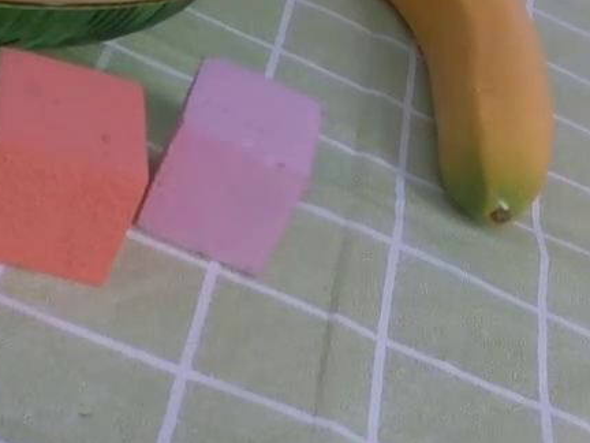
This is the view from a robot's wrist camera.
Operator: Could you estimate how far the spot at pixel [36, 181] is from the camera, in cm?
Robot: about 26.8 cm
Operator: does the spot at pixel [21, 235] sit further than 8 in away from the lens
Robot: yep
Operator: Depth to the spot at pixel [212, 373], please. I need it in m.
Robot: about 0.284 m
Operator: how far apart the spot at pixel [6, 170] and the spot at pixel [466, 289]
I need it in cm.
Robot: about 14.2 cm
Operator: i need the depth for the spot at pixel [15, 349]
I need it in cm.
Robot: about 26.6 cm
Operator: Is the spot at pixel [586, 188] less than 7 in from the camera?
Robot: nope
